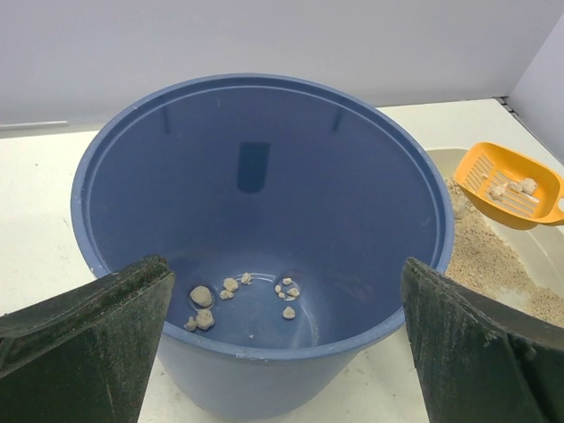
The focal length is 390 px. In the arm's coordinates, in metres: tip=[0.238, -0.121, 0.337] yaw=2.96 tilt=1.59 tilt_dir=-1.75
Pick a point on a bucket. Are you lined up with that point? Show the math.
Bucket: at (259, 197)
Going straight down, the gripper lands at: (252, 391)
Error right in the image ~ -0.009 m
Error up in the image ~ 0.214 m
Image right, in the arm's axes = (cos(yaw), sin(yaw)) = (cos(2.96), sin(2.96)) = (-0.984, 0.181)
Image up, in the arm's axes = (-sin(yaw), cos(yaw)) = (-0.181, -0.984)
Move = error right * image right + error up * image up = -0.009 * (-0.984, 0.181) + 0.214 * (-0.181, -0.984) = (-0.030, -0.212) m
New position = tip + move = (0.238, -0.121) + (-0.030, -0.212) = (0.208, -0.333) m
Distance to move = sqrt((-0.030)**2 + (-0.212)**2) = 0.214 m
Lined up (within 0.02 m)? 0.214 >= 0.02, so no
